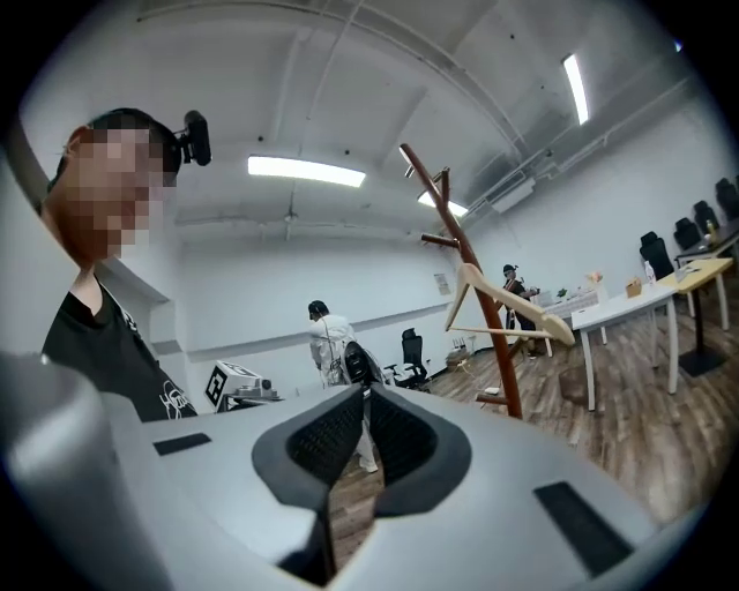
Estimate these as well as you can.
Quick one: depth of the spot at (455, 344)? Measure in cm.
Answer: 363.8 cm
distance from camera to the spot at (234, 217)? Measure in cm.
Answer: 195.4 cm
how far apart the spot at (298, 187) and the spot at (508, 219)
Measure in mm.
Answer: 4104 mm
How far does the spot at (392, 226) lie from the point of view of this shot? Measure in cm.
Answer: 332.7 cm
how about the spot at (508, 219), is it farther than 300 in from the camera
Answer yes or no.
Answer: no
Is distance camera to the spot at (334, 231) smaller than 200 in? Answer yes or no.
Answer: yes
